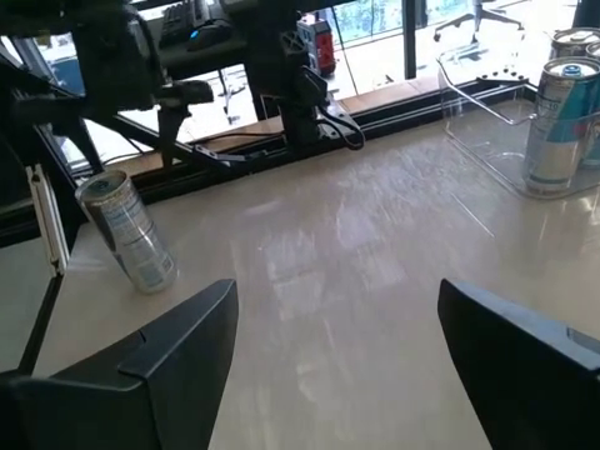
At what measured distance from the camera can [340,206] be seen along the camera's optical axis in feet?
1.723

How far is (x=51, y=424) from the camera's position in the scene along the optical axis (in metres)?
0.040

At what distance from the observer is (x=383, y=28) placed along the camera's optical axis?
3076 millimetres

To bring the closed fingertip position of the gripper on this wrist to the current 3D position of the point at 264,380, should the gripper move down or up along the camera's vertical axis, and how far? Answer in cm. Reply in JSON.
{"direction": "down", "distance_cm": 11.7}

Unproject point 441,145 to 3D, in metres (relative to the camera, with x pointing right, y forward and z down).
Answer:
(0.208, 0.591, -0.116)

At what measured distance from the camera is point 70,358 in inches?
16.26

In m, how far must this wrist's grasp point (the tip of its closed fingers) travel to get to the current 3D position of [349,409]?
0.247

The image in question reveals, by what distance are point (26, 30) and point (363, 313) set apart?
37.6cm

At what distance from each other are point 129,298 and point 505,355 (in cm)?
45.9

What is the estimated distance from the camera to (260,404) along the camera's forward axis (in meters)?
0.336

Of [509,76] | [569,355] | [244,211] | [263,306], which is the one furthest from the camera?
[509,76]

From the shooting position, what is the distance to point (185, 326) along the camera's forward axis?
0.250 feet

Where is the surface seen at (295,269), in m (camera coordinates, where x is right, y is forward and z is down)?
(-0.005, 0.453, 0.050)

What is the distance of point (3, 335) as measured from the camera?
18.13 inches

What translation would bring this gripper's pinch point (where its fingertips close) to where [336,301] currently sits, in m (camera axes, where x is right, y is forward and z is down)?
(0.025, 0.296, 0.058)

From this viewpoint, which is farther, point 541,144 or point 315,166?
point 315,166

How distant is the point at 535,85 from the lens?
0.643 metres

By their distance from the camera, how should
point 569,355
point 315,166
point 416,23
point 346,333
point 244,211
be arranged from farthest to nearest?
1. point 416,23
2. point 315,166
3. point 244,211
4. point 346,333
5. point 569,355

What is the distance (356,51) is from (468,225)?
122.08 inches

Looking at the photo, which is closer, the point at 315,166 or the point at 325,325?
the point at 325,325

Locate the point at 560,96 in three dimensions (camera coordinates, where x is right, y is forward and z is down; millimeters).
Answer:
(256, 393, -126)

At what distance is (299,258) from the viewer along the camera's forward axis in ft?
1.522

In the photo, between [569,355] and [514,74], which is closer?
[569,355]

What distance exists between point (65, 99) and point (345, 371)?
14.29 inches

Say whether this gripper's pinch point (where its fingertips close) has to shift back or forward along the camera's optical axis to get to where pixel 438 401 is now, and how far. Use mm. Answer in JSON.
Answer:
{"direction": "forward", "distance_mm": 202}

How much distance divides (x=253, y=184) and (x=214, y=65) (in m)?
0.578

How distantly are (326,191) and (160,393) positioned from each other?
501mm
